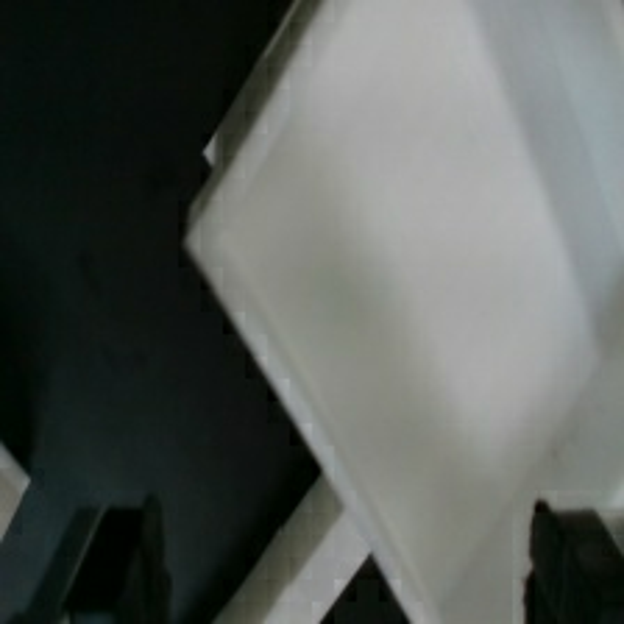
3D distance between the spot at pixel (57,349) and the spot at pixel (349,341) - 14 centimetres
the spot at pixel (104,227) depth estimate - 20 centimetres
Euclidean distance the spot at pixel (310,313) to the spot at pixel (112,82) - 11 centimetres
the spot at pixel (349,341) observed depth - 23 centimetres
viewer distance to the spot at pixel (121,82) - 20 centimetres
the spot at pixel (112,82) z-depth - 20 centimetres
